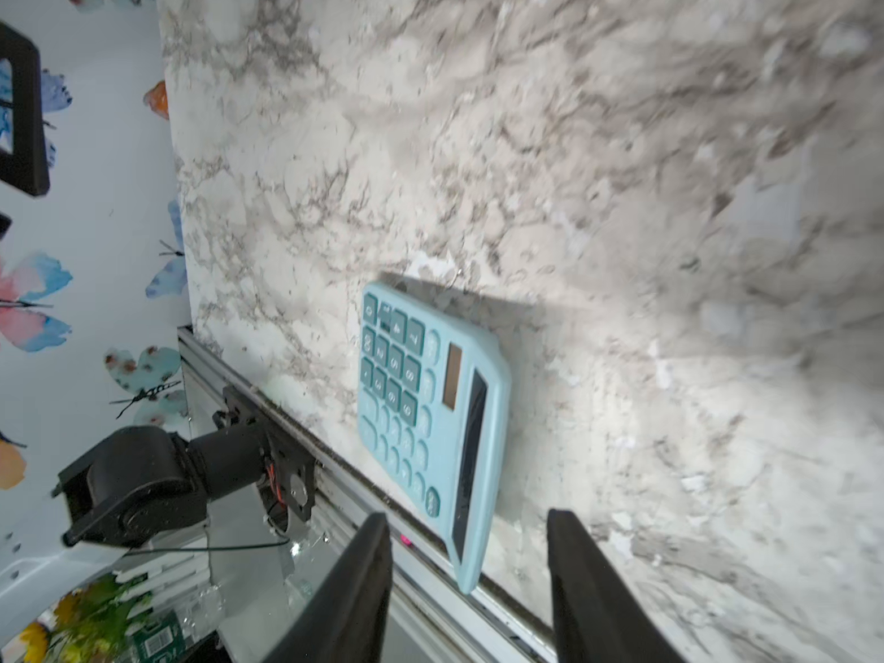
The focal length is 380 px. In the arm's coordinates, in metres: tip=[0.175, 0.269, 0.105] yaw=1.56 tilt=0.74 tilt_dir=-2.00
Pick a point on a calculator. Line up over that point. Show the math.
Calculator: pixel (432, 365)
Where the gripper would land: (606, 408)
Gap right in the picture ≈ -0.084 m
Gap up in the picture ≈ 0.008 m
Picture right, in the arm's axes = (cos(yaw), sin(yaw)) = (cos(1.56), sin(1.56)) = (0.011, 1.000)
Picture up, in the arm's axes = (-sin(yaw), cos(yaw)) = (-1.000, 0.011)
Move = gap right × picture right + gap up × picture up = -0.084 × (0.011, 1.000) + 0.008 × (-1.000, 0.011) = (-0.009, -0.084) m
New position = tip + move = (0.175, 0.269) + (-0.009, -0.084) = (0.166, 0.185) m
Length of the move = √((-0.009)² + (-0.084)²) = 0.084 m
Already lined up (within 0.02 m)? 0.084 ≥ 0.02, so no
